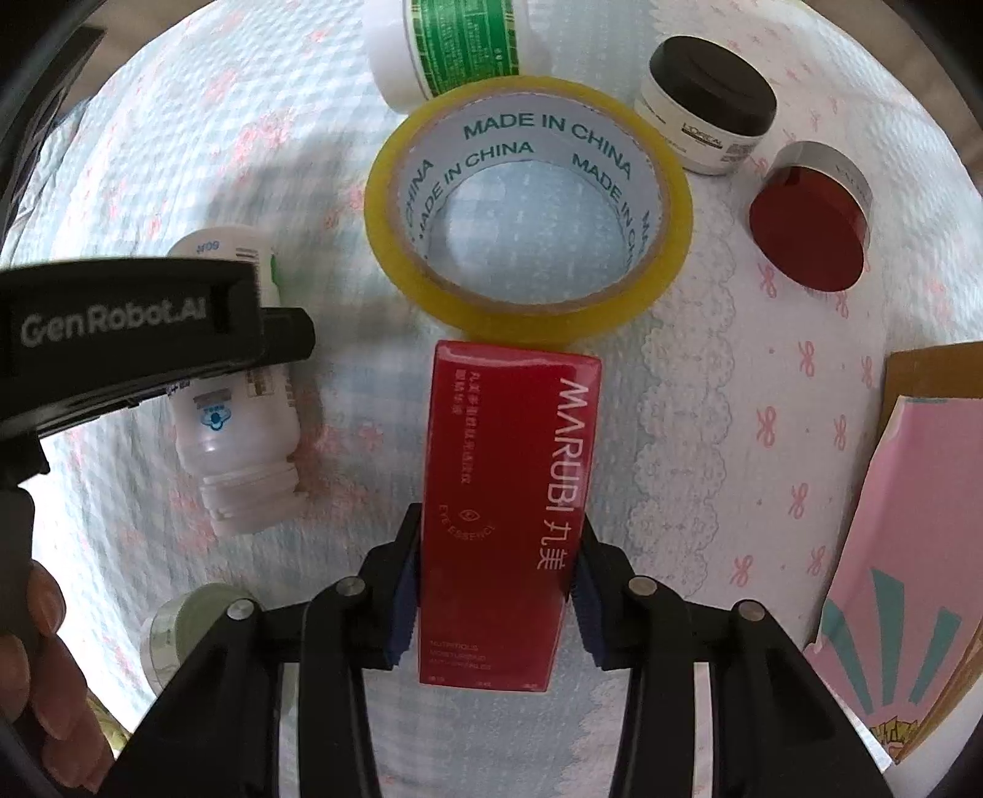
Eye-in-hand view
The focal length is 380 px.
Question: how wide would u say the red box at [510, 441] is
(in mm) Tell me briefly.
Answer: The red box at [510, 441] has a width of 40 mm.

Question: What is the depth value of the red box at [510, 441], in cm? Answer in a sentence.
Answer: From the lens, the red box at [510, 441] is about 8.9 cm away.

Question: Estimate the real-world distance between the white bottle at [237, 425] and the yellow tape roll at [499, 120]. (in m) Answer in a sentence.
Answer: A string stretched from the white bottle at [237, 425] to the yellow tape roll at [499, 120] would measure 0.131 m.

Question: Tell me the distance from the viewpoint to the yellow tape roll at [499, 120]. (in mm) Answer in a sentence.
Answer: In this image, the depth of the yellow tape roll at [499, 120] is roughly 96 mm.

